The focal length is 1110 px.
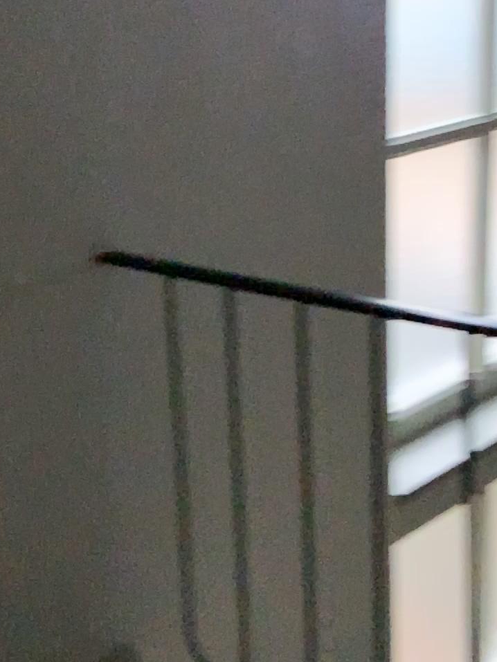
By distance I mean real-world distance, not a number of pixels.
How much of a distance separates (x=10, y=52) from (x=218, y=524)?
45.2 inches

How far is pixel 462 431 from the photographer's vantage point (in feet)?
11.0

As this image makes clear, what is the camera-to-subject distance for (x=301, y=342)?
2035 millimetres

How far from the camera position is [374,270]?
273 cm

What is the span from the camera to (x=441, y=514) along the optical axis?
342cm

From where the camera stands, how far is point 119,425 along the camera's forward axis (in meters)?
2.21

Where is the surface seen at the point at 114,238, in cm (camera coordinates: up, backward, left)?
(18, -210, 26)

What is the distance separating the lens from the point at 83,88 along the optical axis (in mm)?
1968

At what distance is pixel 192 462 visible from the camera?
7.78ft

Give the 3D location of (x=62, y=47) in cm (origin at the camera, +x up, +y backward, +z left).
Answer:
(50, -192, 33)

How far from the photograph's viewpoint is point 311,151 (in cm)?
248

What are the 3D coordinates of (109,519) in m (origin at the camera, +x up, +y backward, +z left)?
(-0.38, -2.24, 0.28)

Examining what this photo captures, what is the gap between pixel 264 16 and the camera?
7.47ft
